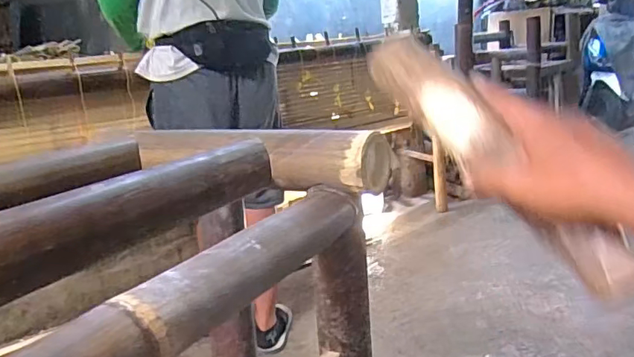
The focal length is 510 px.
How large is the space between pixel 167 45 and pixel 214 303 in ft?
3.626

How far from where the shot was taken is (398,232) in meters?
2.316

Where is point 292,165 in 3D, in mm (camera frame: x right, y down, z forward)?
(-27, -14, 566)

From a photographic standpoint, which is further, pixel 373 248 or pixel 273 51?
pixel 373 248

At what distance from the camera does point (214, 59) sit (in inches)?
51.80

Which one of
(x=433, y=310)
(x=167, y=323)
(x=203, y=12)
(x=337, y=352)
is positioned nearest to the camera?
(x=167, y=323)

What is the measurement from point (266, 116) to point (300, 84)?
0.633m

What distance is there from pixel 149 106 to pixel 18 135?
0.373m

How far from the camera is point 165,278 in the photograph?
361mm

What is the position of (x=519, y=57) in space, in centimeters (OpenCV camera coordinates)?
(109.2, -65.0, 270.1)

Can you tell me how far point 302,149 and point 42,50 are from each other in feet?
5.240

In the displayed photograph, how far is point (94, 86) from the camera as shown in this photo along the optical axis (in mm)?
1541

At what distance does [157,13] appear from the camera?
4.318ft

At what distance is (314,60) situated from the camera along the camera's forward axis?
6.585 ft

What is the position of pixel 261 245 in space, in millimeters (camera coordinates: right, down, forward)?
(-47, 56, 431)

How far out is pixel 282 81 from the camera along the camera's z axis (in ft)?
6.496

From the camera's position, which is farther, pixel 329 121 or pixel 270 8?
pixel 329 121

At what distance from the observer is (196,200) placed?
0.487 metres

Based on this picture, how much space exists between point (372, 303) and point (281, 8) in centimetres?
170.2

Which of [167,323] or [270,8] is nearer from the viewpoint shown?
[167,323]

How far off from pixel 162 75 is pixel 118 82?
0.312 metres

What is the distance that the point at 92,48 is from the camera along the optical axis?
266.3cm

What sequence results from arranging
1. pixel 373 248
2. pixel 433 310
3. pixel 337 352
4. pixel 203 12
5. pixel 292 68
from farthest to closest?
pixel 373 248 > pixel 292 68 > pixel 433 310 > pixel 203 12 > pixel 337 352
